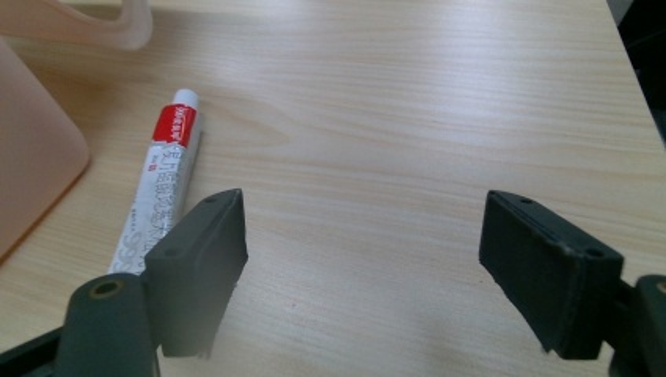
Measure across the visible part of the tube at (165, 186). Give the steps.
True size ≈ 2.2 cm
Edge pixels: (140, 178), (186, 193)
Size in pixels = √((186 − 140)² + (193 − 178)²) = 48 px
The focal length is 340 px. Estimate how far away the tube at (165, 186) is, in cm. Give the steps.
Depth = focal length × true size / size in pixels = 340 × 2.2 / 48 = 15.6 cm
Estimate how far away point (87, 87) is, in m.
0.241
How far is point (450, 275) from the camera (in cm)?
14.3
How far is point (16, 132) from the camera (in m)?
0.152
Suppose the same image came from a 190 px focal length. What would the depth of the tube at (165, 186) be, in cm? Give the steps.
Depth = focal length × true size / size in pixels = 190 × 2.2 / 48 = 8.7 cm
